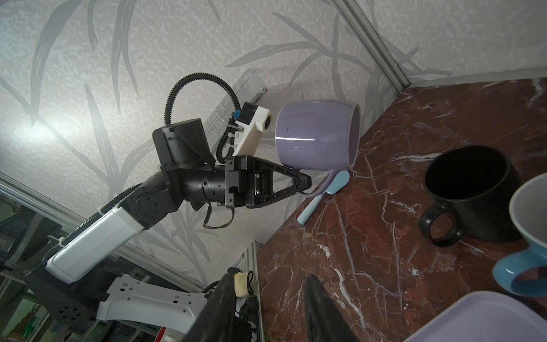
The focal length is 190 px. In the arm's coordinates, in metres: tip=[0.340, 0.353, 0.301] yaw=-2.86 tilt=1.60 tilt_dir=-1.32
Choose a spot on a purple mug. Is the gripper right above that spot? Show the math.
Purple mug: pixel (313, 139)
Spot straight below the gripper: below the picture
Offset right in the picture ~ 0.059 m
Offset up in the picture ~ 0.157 m
Picture right, in the arm's axes = (cos(yaw), sin(yaw)) = (cos(-2.86), sin(-2.86)) = (-0.961, -0.278)
Picture up, in the arm's axes = (-sin(yaw), cos(yaw)) = (0.278, -0.961)
Move = offset right * picture right + offset up * picture up = 0.059 * (-0.961, -0.278) + 0.157 * (0.278, -0.961) = (-0.013, -0.167) m
Goal = tip + move = (0.340, 0.353) + (-0.013, -0.167) = (0.327, 0.186) m
Length of the move = sqrt((-0.013)**2 + (-0.167)**2) = 0.168 m
Lined up (within 0.02 m)? 0.168 >= 0.02, so no
